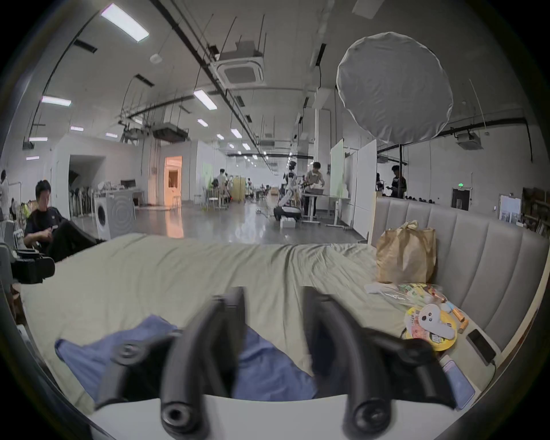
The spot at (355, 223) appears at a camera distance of 127.6 inches.
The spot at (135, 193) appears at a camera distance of 208.0 inches.
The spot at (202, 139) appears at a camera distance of 262.8 inches.
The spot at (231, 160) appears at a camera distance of 280.9 inches.
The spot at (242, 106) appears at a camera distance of 234.6 inches.
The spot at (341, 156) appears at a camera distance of 141.9 inches.
